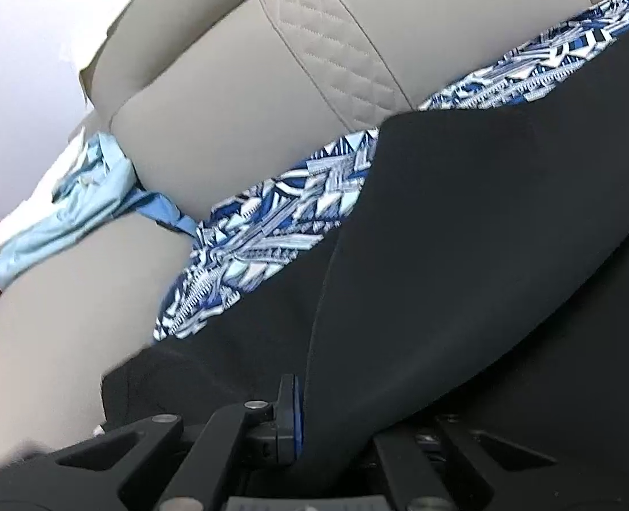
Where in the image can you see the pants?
[512, 238]

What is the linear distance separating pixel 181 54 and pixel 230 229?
24.8cm

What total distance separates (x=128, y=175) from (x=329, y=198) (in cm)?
34.0

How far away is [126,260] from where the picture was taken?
469 millimetres

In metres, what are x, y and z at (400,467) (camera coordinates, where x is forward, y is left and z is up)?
(0.067, -0.015, -0.037)

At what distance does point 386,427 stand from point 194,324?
298mm

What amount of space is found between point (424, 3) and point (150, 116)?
36.5 centimetres

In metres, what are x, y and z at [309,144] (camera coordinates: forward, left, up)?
(0.473, 0.006, 0.126)

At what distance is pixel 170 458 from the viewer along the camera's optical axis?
0.07m

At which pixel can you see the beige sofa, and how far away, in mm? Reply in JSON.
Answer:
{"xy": [210, 147], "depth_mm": 505}

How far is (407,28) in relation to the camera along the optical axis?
39.4cm

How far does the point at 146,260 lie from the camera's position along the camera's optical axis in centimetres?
47.6

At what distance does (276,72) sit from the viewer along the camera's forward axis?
0.44 m

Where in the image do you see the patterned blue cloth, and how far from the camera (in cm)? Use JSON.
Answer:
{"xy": [255, 256], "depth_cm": 36.5}

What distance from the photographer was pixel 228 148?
0.50 metres

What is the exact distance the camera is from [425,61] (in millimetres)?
406

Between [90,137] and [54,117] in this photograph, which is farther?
[54,117]

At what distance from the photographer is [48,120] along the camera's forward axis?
2.609 feet

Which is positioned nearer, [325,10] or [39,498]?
[39,498]

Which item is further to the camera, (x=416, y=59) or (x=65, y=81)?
(x=65, y=81)
